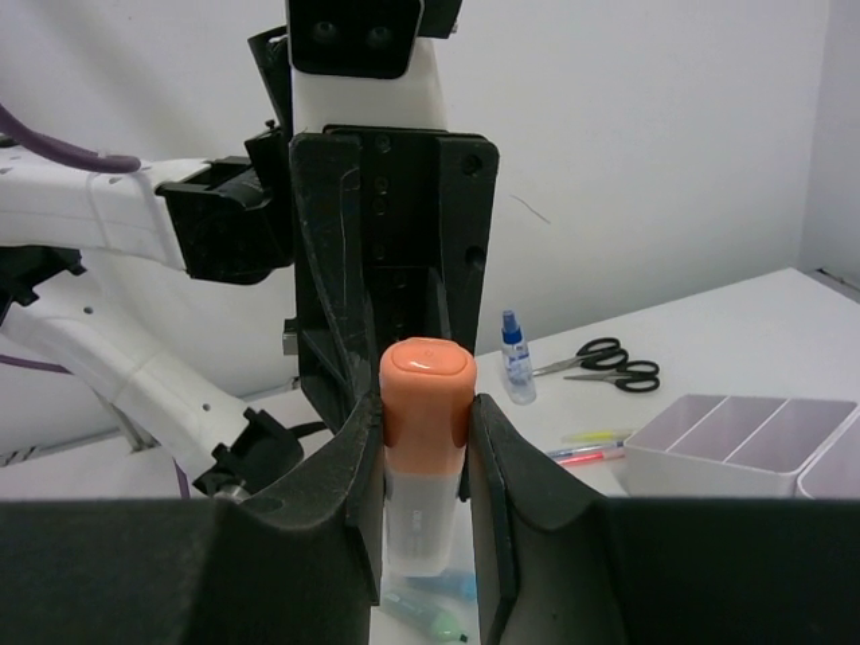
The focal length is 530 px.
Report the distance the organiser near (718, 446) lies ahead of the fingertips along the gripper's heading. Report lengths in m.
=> Estimated 0.142 m.
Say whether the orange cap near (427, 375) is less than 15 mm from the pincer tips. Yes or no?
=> no
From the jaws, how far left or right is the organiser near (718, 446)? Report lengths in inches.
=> It's 9.7 in to the right.
